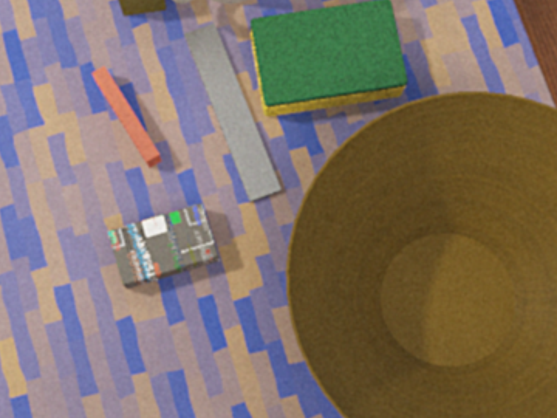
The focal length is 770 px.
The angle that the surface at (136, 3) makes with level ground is 90°.
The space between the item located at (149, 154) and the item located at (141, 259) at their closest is 1.7 inches.
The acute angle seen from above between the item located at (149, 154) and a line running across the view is 58°.
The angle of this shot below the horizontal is 75°.
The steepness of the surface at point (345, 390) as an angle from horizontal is 55°.
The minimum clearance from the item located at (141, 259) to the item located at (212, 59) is 1.4 inches.
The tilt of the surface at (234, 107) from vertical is 90°.
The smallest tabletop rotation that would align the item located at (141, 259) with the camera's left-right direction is 18°.
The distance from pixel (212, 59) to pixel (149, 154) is 3.8 inches.
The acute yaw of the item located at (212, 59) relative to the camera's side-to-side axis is 69°.
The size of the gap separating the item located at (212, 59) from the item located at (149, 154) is 2.1 inches.
